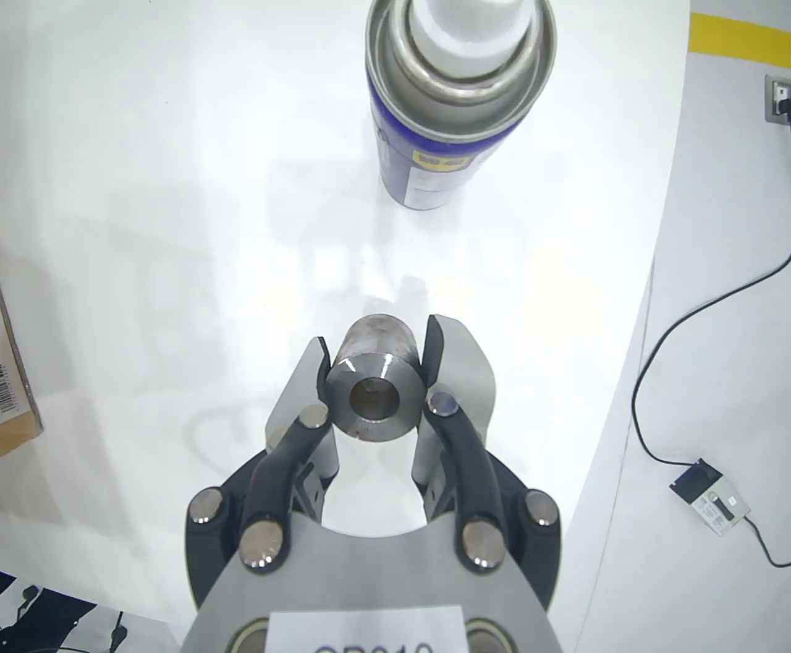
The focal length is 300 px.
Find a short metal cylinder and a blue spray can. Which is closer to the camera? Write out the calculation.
Short metal cylinder: pixel (376, 396), depth ≈ 10.3 cm
Blue spray can: pixel (433, 141), depth ≈ 7.1 cm
Compare the depths: 7.1 < 10.3
Closer: blue spray can
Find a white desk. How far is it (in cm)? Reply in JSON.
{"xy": [154, 185], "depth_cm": 16.1}
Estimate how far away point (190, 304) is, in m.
0.18
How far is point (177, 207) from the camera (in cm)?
16.4
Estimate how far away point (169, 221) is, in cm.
16.6
